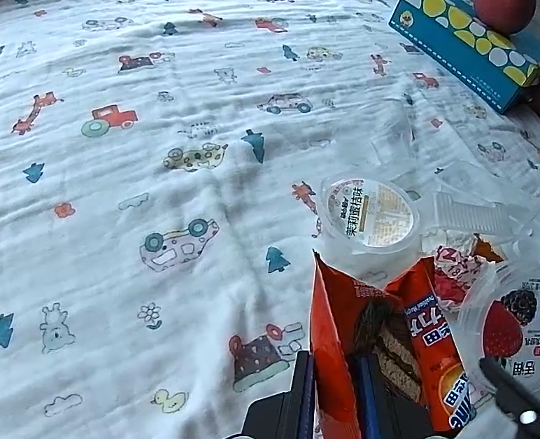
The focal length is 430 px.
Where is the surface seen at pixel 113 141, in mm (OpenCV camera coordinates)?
(-116, -59, 301)

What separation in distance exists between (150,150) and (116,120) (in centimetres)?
4.4

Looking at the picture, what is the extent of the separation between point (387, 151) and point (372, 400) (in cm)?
31.6

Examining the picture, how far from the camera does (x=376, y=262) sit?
0.28m

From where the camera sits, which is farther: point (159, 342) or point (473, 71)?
point (473, 71)

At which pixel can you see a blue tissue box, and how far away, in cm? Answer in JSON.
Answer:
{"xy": [473, 50], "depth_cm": 49.3}

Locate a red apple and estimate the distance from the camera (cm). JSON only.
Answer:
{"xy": [505, 1], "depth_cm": 44.6}

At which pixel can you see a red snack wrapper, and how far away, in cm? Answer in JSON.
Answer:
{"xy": [403, 335], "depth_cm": 14.3}

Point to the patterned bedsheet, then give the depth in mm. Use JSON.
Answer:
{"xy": [54, 201], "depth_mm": 256}

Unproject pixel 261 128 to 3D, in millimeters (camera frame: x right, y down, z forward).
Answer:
(-8, -73, 343)

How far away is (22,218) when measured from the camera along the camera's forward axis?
0.24 meters

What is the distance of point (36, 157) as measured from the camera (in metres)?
0.27

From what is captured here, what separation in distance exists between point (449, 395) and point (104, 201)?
22.8cm

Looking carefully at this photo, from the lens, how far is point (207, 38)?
422mm

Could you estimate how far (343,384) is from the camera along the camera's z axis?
105mm

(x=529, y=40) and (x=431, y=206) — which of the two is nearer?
(x=431, y=206)

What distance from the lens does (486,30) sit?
470mm

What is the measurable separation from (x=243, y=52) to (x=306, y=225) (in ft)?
0.73

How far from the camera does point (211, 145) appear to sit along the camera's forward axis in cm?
32.0

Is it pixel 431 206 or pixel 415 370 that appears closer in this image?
pixel 415 370

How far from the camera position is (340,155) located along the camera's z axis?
1.160ft
